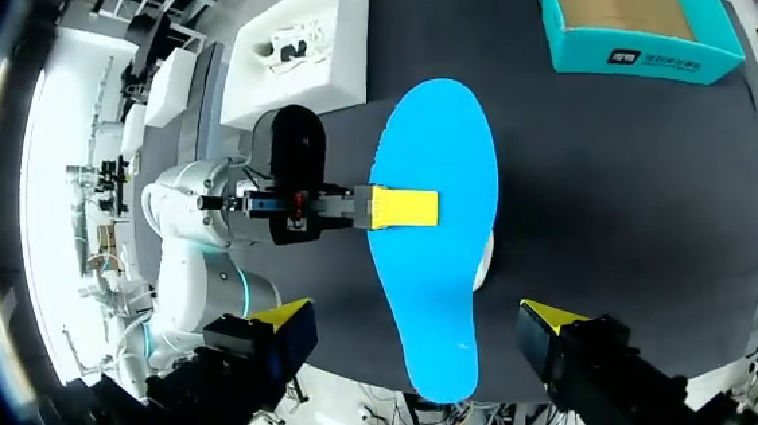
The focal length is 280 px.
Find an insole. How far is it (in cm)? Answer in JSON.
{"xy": [438, 147], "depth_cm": 18.0}
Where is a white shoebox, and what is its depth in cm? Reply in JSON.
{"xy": [326, 82], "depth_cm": 45.9}
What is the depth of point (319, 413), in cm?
166.9
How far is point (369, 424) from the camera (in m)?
1.36
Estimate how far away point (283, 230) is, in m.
0.19
